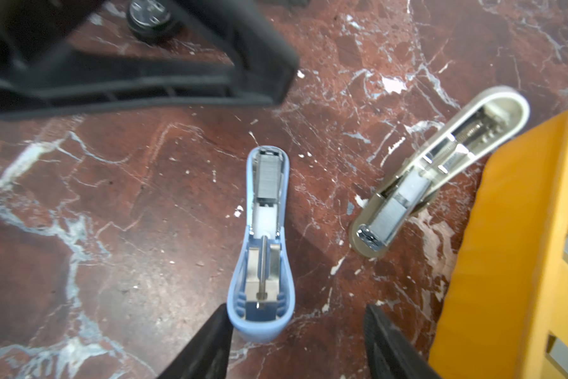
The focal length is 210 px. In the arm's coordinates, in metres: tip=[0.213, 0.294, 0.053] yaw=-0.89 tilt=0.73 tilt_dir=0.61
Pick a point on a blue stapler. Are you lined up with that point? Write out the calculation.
Blue stapler: pixel (263, 237)
Spot straight below the gripper: (293, 314)
Gap right in the image: about -0.016 m
Gap up in the image: about 0.032 m
Image right, in the arm's axes = (cos(yaw), sin(yaw)) = (cos(-0.89), sin(-0.89)) = (0.629, -0.777)
Image up, in the arm's axes = (-sin(yaw), cos(yaw)) = (0.777, 0.629)
Move = gap right * image right + gap up * image up = -0.016 * (0.629, -0.777) + 0.032 * (0.777, 0.629) = (0.015, 0.033) m
Goal = tip + move = (0.213, 0.294) + (0.015, 0.033) = (0.228, 0.327) m
Length of the move = sqrt(0.015^2 + 0.033^2) = 0.036 m
Lined up (within 0.02 m)? 0.036 >= 0.02, so no
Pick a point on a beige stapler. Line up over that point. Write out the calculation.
Beige stapler: pixel (427, 184)
Spot straight below the gripper: (293, 314)
Gap right in the image: about 0.087 m
Gap up in the image: about 0.063 m
Image right, in the arm's axes = (cos(yaw), sin(yaw)) = (cos(-0.89), sin(-0.89)) = (0.629, -0.777)
Image up, in the arm's axes = (-sin(yaw), cos(yaw)) = (0.777, 0.629)
Move = gap right * image right + gap up * image up = 0.087 * (0.629, -0.777) + 0.063 * (0.777, 0.629) = (0.104, -0.028) m
Goal = tip + move = (0.213, 0.294) + (0.104, -0.028) = (0.317, 0.266) m
Length of the move = sqrt(0.104^2 + (-0.028)^2) = 0.108 m
Lined up before moving (within 0.02 m)? 0.108 >= 0.02, so no
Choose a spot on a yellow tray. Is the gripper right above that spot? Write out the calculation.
Yellow tray: pixel (513, 230)
Spot straight below the gripper: (293, 314)
Gap right in the image: about 0.118 m
Gap up in the image: about 0.034 m
Image right, in the arm's axes = (cos(yaw), sin(yaw)) = (cos(-0.89), sin(-0.89)) = (0.629, -0.777)
Image up, in the arm's axes = (-sin(yaw), cos(yaw)) = (0.777, 0.629)
Move = gap right * image right + gap up * image up = 0.118 * (0.629, -0.777) + 0.034 * (0.777, 0.629) = (0.101, -0.070) m
Goal = tip + move = (0.213, 0.294) + (0.101, -0.070) = (0.314, 0.224) m
Length of the move = sqrt(0.101^2 + (-0.070)^2) = 0.123 m
Lined up (within 0.02 m)? 0.123 >= 0.02, so no
